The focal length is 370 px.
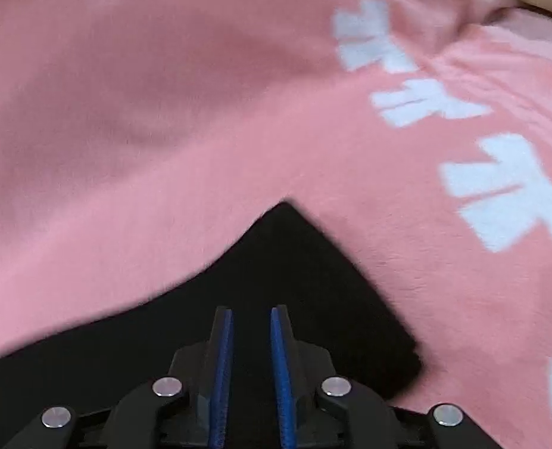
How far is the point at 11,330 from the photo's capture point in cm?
26.6

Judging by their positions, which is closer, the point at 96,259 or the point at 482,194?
the point at 482,194

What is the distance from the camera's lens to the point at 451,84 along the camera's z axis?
31.8 centimetres

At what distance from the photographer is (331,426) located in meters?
0.071

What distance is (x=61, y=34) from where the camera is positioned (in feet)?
1.051

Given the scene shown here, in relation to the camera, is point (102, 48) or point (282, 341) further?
point (102, 48)

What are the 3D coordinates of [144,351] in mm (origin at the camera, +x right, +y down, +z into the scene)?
(-75, 74, 194)

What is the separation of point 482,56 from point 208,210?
0.343 metres

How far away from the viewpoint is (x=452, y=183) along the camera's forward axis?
0.207 metres

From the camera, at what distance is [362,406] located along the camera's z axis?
0.238ft

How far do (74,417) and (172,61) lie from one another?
0.368 m

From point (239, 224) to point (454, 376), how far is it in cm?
17.0

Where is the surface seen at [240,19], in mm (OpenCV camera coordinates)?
(-36, -222, 351)

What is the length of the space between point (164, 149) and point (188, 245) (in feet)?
0.525

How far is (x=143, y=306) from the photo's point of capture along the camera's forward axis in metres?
0.222

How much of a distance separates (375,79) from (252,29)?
0.143m

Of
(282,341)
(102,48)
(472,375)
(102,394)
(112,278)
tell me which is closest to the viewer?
(282,341)

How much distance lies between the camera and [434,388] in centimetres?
13.2

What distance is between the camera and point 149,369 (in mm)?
183

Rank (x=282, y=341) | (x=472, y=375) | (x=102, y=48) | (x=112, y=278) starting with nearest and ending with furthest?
(x=282, y=341)
(x=472, y=375)
(x=112, y=278)
(x=102, y=48)

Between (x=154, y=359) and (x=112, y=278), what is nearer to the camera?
(x=154, y=359)

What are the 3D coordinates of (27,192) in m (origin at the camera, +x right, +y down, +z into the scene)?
(-0.294, -0.038, 0.360)

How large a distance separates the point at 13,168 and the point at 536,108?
54.1 centimetres
